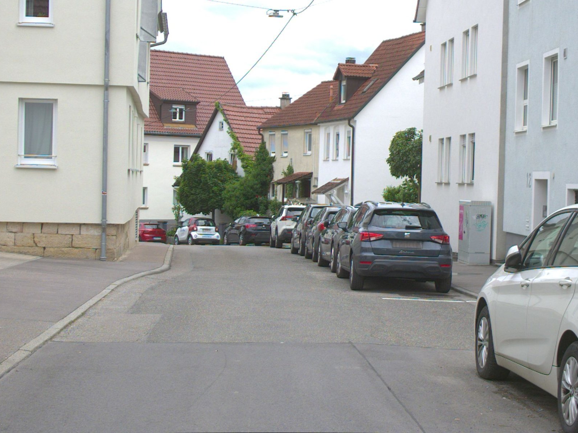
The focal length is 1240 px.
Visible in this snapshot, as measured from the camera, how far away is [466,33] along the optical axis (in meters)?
34.4

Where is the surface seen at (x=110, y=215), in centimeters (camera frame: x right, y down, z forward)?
(-388, -1, 2675)

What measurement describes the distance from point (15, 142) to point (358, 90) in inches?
1382

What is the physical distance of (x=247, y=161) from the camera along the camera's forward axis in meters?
73.4

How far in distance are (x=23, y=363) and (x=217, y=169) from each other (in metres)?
60.2

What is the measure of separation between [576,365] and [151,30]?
22877mm

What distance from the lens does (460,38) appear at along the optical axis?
116ft

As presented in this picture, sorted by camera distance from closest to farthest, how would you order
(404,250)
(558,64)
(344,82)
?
1. (404,250)
2. (558,64)
3. (344,82)

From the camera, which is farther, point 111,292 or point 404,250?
point 404,250

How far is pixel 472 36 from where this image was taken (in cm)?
3348

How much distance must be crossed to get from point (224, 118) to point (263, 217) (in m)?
19.2

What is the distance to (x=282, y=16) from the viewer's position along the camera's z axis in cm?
3821

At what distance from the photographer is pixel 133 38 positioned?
2656 cm

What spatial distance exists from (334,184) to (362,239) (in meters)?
40.6

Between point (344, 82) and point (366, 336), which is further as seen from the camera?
point (344, 82)

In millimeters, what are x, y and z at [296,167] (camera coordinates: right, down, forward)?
(378, -2581, 66222)

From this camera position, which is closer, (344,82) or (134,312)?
(134,312)

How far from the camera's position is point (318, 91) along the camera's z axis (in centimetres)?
7007

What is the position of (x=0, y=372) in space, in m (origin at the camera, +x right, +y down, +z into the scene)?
(-2.44, 1.31, 10.42)

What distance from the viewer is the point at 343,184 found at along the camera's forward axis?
58.0m

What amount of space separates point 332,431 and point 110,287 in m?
11.9

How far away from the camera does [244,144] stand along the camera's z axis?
241 ft

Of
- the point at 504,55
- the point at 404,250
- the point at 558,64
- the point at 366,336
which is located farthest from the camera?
the point at 504,55
